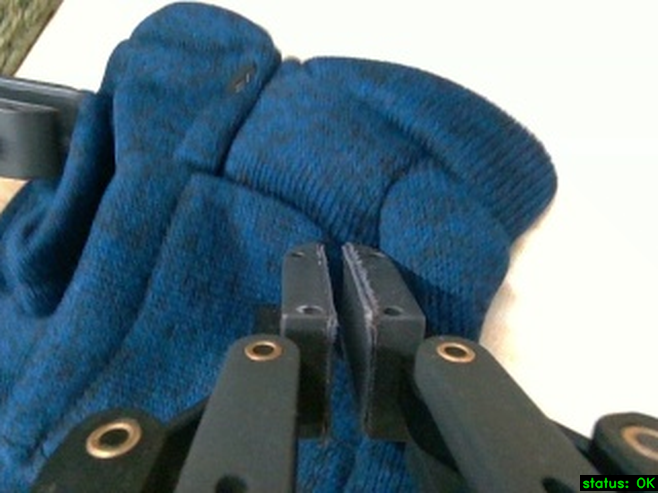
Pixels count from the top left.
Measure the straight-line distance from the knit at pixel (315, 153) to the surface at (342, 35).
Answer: 6.8 cm.
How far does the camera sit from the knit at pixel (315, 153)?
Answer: 10.2 cm.
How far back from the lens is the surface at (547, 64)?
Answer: 11.6 cm.
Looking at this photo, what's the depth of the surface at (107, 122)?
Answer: 13.8 cm.
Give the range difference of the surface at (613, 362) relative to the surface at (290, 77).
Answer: -3.1 cm.
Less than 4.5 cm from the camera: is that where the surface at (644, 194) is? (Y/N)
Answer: N.
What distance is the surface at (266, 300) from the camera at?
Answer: 10.2 cm.
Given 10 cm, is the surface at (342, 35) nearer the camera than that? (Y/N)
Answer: N.
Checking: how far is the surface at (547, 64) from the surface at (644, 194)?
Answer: 4.0 cm.
